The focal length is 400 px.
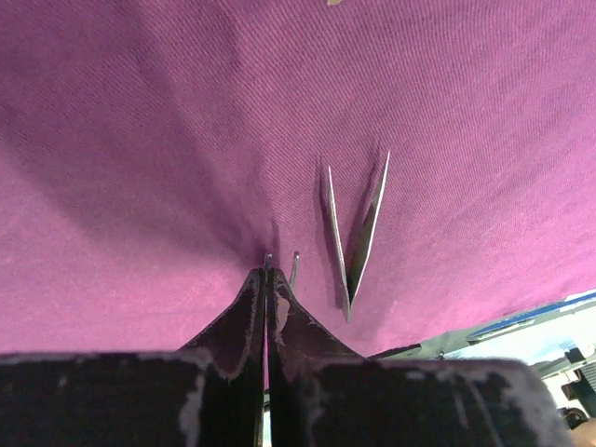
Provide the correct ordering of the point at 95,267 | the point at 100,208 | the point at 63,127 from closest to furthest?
the point at 63,127
the point at 100,208
the point at 95,267

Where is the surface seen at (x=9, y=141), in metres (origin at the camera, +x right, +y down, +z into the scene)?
(-0.058, -0.017, 0.077)

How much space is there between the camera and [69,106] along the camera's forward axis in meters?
0.075

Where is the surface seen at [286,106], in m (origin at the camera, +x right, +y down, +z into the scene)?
(-0.003, -0.027, 0.093)

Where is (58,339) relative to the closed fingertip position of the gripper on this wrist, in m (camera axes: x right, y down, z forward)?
(-0.085, 0.028, 0.007)

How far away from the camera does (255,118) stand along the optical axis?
0.303ft

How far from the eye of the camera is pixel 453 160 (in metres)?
0.133

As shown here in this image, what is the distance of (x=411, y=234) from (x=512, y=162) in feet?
0.149

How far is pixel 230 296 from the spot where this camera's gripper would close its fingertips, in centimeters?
2.8

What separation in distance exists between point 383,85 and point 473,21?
0.022 metres

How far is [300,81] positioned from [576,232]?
212mm

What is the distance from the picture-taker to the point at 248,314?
0.319ft

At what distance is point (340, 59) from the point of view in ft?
0.283

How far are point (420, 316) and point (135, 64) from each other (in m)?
0.259

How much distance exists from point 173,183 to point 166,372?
0.077 m

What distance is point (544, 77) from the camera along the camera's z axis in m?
0.112

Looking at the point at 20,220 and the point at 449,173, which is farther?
the point at 449,173

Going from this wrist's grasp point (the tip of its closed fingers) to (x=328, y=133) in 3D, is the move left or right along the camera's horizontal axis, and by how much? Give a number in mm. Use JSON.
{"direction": "right", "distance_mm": 19}

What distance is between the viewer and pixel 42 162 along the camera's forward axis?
0.084 metres

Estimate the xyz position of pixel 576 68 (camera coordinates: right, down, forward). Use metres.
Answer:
(0.075, -0.042, 0.113)

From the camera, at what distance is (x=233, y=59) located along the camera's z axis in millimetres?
78

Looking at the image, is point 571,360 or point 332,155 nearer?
point 332,155

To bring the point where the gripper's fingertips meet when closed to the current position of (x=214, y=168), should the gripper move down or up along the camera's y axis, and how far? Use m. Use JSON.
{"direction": "up", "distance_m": 0.033}

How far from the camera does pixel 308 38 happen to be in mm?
80

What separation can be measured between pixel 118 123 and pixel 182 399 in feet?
0.224

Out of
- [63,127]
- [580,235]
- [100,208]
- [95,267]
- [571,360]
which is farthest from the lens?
[571,360]

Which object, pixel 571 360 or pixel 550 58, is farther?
pixel 571 360
